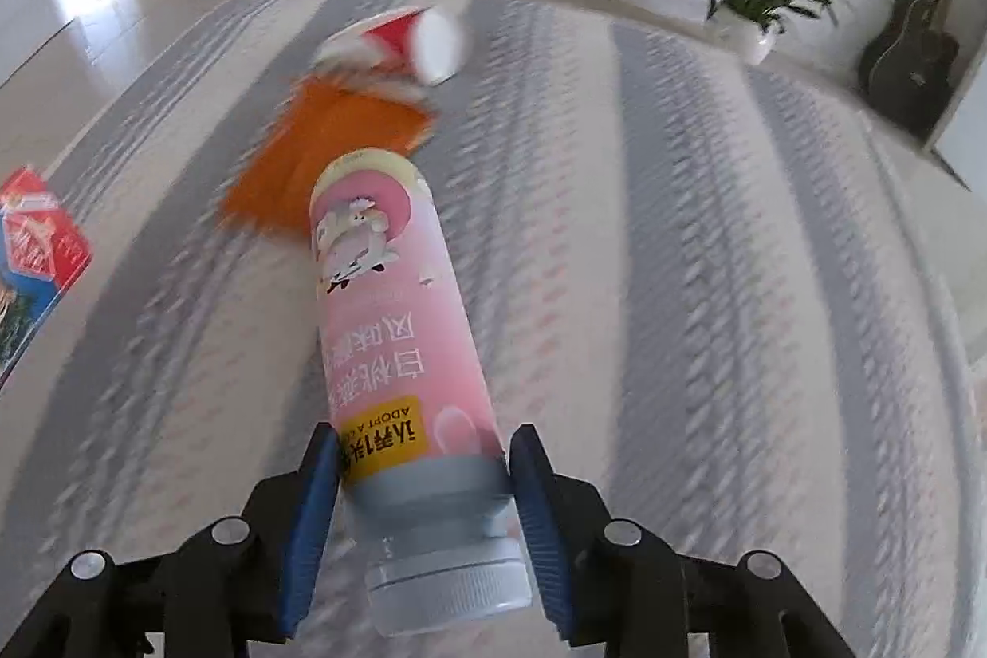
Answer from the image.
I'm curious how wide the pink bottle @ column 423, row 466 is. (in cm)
3.9
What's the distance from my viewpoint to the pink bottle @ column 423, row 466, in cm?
10.7
